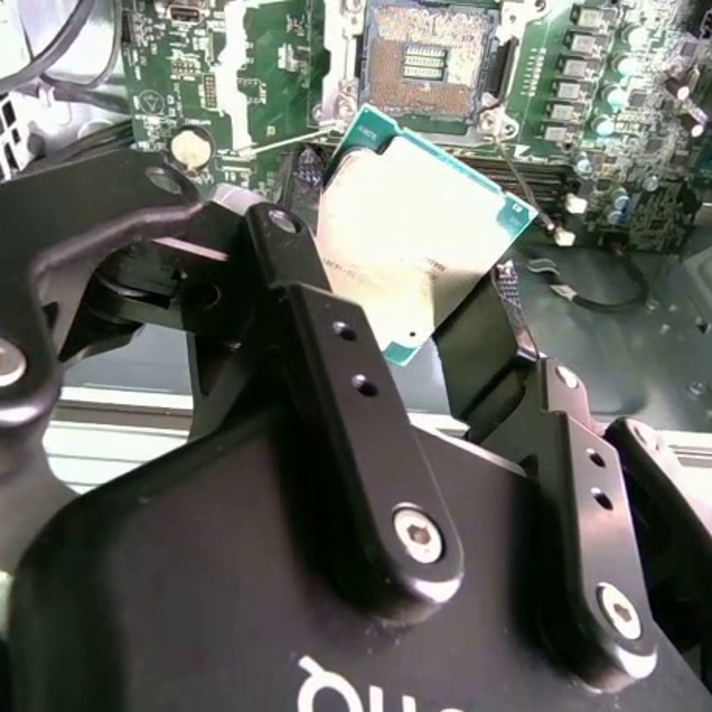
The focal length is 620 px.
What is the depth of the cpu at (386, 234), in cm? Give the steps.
Actual size ~ 4.3 cm
Opposite edges: (322, 193), (471, 290)
Size in the image = sqrt((471 - 322)**2 + (290 - 193)**2) = 178 px
Distance from the camera = focal length * actual size / size in the image = 620 * 4.3 / 178 = 15.0 cm
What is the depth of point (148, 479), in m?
0.07
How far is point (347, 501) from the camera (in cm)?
6.9
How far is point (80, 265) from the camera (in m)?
0.09
